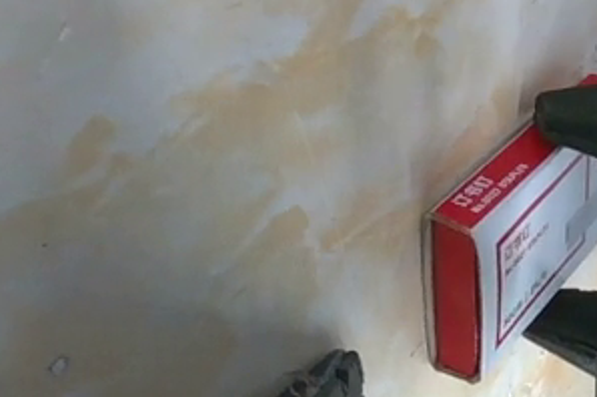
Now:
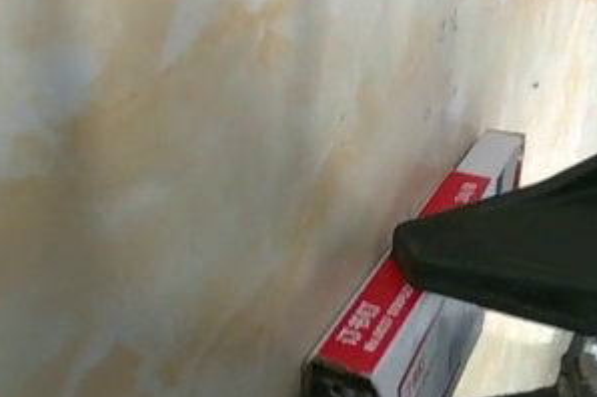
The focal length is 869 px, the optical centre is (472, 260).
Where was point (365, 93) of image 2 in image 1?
[501, 93]
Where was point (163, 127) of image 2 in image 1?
[343, 77]
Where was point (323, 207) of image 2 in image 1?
[456, 168]
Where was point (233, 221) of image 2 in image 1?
[383, 154]
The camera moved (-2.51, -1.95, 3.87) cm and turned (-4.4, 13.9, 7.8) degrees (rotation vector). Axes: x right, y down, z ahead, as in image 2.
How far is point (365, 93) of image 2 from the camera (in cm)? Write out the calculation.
Same point in image 1: (501, 93)
Lens distortion: small
Corrected for the turn = (501, 93) rotated by (4.4, -13.9, -7.8) degrees = (258, 30)
Shift in x = 258 - 365 = -107 px
Pixels from centre = 258 - 472 = -214 px
Depth = (focal length * move right - pixels from centre * move ahead) / shift = (869 * (-2.51) - (-214) * 3.87) / (-107) = (-2181.19 - (-828.18)) / (-107) = -1353.01 / (-107) = 12.6 cm
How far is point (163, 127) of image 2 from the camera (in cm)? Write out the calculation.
Same point in image 1: (343, 77)
Lens distortion: small
Corrected for the turn = (343, 77) rotated by (4.4, -13.9, -7.8) degrees = (79, 26)
Shift in y = 26 - 127 = -101 px
Pixels from centre = 26 - 260 = -234 px
Depth = (focal length * move down - pixels from centre * move ahead) / shift = (869 * (-1.95) - (-234) * 3.87) / (-101) = (-1694.55 - (-905.58)) / (-101) = -788.97 / (-101) = 7.8 cm
